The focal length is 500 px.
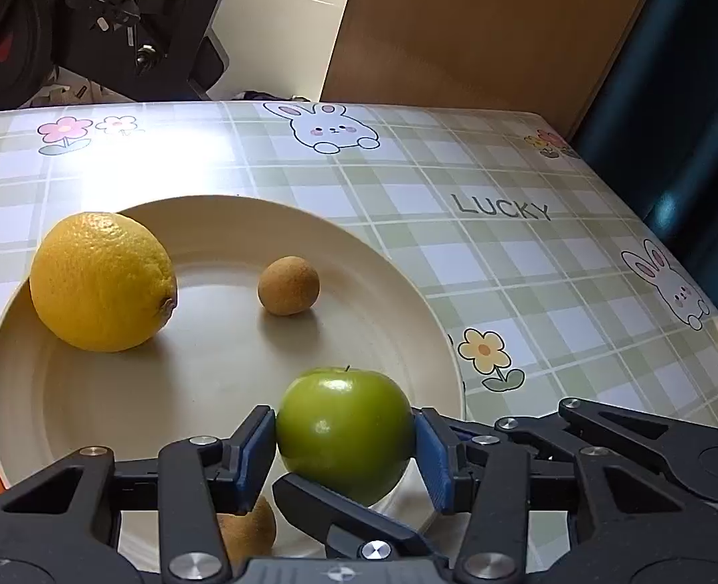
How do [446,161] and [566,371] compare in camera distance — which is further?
[446,161]

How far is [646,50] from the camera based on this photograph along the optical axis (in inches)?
17.36

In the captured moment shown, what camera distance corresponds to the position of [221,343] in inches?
8.38

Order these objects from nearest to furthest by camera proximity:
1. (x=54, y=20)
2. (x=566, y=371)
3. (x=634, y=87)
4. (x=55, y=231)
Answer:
(x=55, y=231) → (x=566, y=371) → (x=634, y=87) → (x=54, y=20)

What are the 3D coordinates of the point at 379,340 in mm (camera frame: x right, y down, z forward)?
(9, 22, 232)

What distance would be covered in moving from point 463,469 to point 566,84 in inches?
21.56

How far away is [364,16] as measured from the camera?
0.497 m

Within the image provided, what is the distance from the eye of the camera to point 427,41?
0.509 meters

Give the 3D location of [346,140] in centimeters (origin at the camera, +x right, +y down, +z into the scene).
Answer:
(-0.9, -11.3, 36.2)

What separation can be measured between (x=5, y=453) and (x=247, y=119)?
289 mm

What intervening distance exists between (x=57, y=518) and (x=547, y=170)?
0.452 m

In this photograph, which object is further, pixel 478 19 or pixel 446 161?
pixel 478 19

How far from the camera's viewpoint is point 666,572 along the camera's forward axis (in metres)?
0.050

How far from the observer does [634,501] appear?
0.251 ft

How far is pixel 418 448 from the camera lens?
0.456 feet

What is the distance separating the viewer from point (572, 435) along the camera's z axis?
15.2 centimetres

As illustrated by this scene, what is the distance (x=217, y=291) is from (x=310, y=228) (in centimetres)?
5.6

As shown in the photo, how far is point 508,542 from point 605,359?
0.253m

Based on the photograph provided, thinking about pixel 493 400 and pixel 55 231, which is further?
pixel 493 400

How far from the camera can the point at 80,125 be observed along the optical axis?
0.300 m

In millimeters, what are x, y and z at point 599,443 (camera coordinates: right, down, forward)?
(80, 49, 146)

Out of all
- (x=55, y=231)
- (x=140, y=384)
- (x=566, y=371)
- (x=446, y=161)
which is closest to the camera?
(x=55, y=231)

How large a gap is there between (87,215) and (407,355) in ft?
0.489
